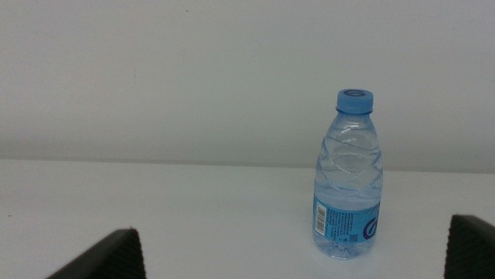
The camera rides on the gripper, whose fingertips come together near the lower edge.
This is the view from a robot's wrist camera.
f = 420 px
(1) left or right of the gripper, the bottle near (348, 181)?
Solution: Right
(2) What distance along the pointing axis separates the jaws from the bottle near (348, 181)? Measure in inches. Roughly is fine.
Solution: 9 in
